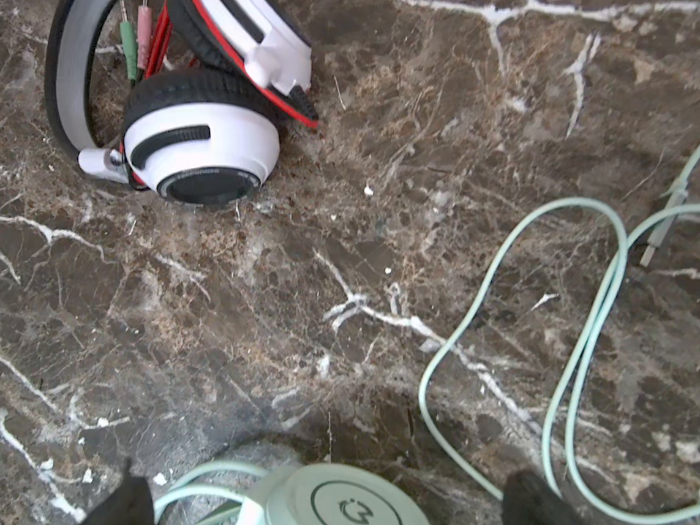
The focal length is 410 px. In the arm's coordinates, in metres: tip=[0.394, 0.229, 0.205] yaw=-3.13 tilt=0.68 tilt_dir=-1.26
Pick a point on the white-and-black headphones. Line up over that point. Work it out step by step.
White-and-black headphones: pixel (203, 116)
Where the gripper would land: (393, 393)
Offset right in the image ~ -0.093 m
Offset up in the image ~ 0.149 m
Image right, in the arm's axes = (cos(yaw), sin(yaw)) = (cos(-3.13), sin(-3.13)) = (-1.000, -0.012)
Image up, in the arm's axes = (-sin(yaw), cos(yaw)) = (0.012, -1.000)
Move = offset right * image right + offset up * image up = -0.093 * (-1.000, -0.012) + 0.149 * (0.012, -1.000) = (0.095, -0.148) m
New position = tip + move = (0.394, 0.229) + (0.095, -0.148) = (0.489, 0.081) m
Length of the move = sqrt(0.095**2 + (-0.148)**2) = 0.176 m
Lined up to begin with (within 0.02 m)? 0.176 >= 0.02, so no
